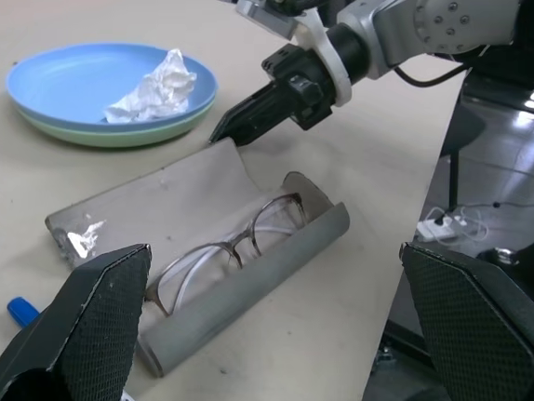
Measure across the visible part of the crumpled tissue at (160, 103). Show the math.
True size: about 4.2 cm
Endpoints: (140, 82), (172, 117)
Apparent size = sqrt((172 - 140)^2 + (117 - 82)^2) = 47 px
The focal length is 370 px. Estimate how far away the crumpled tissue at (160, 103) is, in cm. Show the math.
Depth = focal length * true size / apparent size = 370 * 4.2 / 47 = 33.1 cm
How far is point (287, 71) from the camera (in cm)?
26.9
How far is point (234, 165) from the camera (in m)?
0.299
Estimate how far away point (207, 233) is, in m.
0.253
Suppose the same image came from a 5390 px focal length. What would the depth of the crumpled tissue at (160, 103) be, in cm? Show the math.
Depth = focal length * true size / apparent size = 5390 * 4.2 / 47 = 481.7 cm
